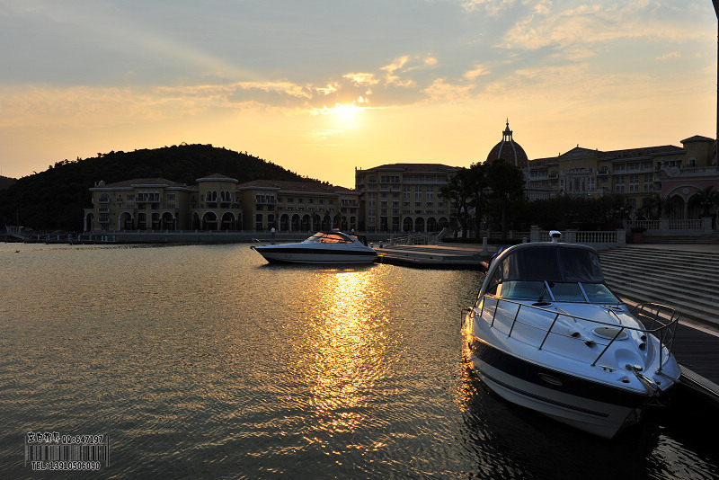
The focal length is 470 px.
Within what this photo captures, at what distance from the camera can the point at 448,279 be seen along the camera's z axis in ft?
98.1

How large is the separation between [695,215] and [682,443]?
43414mm

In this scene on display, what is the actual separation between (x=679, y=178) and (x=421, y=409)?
140ft

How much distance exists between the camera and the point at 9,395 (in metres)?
9.37

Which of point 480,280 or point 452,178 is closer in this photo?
point 480,280

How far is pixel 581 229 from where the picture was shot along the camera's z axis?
44.3 m

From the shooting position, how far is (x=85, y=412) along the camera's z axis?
341 inches

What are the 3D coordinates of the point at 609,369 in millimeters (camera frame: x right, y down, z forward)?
(3526, 1829, 6613)

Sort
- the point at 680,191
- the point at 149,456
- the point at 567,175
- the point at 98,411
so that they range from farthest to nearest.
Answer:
the point at 567,175
the point at 680,191
the point at 98,411
the point at 149,456

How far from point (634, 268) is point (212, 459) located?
22758mm

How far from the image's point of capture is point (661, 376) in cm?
679

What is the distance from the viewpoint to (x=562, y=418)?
7246 millimetres

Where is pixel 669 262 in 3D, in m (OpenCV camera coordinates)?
(14.22, 1.01, 21.56)

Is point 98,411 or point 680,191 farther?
point 680,191

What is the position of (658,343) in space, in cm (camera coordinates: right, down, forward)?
(496, 172, 780)

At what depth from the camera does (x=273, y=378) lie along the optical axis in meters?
10.5

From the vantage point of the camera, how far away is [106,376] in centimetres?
1055

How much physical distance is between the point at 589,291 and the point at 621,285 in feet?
46.2

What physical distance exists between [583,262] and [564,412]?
12.4 feet

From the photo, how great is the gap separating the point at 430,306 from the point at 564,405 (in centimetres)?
1278

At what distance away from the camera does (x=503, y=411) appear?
29.0 feet

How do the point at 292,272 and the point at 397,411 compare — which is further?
the point at 292,272

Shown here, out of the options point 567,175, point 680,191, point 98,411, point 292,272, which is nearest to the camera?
point 98,411
